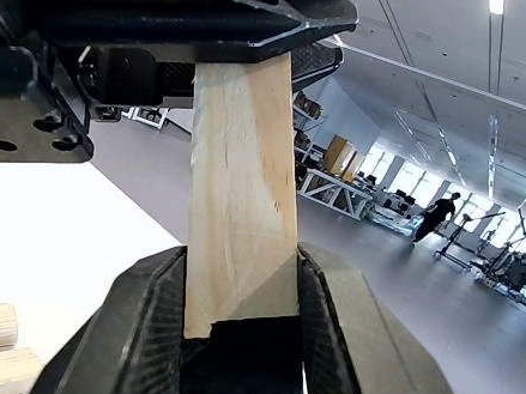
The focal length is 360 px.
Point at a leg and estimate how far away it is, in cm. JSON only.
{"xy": [242, 185], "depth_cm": 10.2}
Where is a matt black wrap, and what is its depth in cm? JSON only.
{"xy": [240, 393], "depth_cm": 9.1}
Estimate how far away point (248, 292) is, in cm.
9.5
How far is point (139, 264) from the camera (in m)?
0.088
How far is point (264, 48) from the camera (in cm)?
9.8
